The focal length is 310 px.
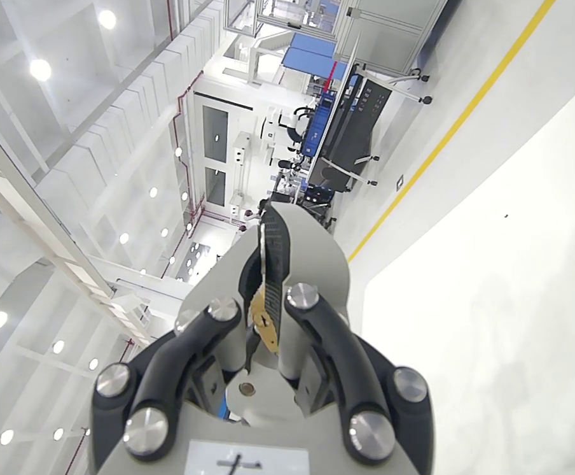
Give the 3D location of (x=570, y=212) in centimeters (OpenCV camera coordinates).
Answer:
(27.6, -2.5, 31.9)

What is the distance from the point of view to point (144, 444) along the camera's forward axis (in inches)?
2.59

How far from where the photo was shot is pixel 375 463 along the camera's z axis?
70 millimetres

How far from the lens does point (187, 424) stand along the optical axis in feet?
0.242

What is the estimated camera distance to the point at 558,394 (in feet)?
0.922

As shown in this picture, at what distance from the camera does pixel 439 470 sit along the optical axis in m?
0.386

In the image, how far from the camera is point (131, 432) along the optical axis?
6.7cm

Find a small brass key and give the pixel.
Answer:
[264, 319]

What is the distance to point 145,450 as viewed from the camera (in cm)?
6.5

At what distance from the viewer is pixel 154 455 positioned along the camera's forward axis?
0.065 meters
